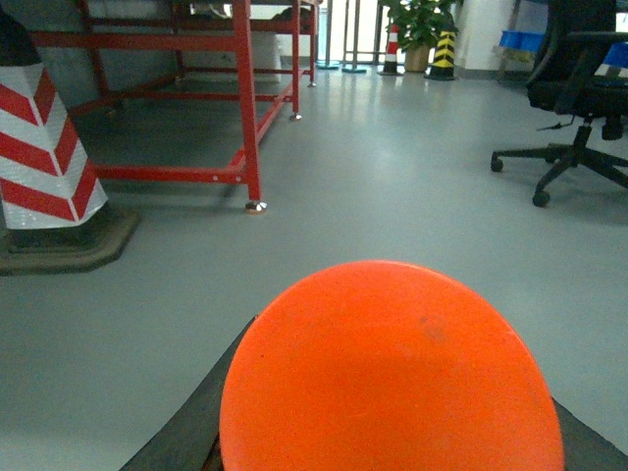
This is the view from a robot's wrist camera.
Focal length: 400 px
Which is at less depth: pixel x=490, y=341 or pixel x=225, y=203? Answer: pixel x=490, y=341
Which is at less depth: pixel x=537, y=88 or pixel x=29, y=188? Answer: pixel x=29, y=188
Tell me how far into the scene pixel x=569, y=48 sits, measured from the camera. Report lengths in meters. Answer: ~1.51 m
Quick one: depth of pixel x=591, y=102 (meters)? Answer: ~1.37 m
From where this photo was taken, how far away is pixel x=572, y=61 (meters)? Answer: ~1.55 m
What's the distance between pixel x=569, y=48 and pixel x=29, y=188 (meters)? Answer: ~1.90 m
